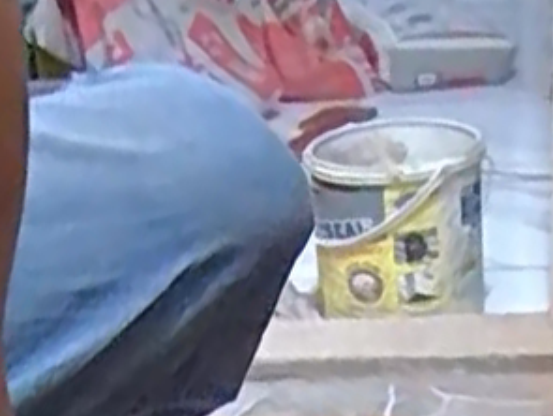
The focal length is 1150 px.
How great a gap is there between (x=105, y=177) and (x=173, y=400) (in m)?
0.115

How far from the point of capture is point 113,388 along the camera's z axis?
55.4 centimetres

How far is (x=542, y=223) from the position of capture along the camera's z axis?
152.3 cm

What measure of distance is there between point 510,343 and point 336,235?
206 millimetres

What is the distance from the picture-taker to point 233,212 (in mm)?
513

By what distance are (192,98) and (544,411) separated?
0.529 metres

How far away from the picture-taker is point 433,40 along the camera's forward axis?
97.47 inches

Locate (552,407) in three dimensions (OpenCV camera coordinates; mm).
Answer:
(232, 168, 947)

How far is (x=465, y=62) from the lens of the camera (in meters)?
2.495

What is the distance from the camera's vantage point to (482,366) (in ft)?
3.335

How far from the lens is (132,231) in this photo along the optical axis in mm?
499

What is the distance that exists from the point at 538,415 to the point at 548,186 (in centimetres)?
69.3

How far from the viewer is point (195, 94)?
0.545 m

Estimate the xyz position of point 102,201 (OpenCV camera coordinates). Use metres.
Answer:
(-0.075, -0.003, 0.507)

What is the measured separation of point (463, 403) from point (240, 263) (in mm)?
502

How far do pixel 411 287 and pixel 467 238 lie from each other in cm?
8.2

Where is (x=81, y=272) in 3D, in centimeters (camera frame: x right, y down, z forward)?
(-8.1, 2.7, 48.5)

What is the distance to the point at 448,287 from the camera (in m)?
1.157
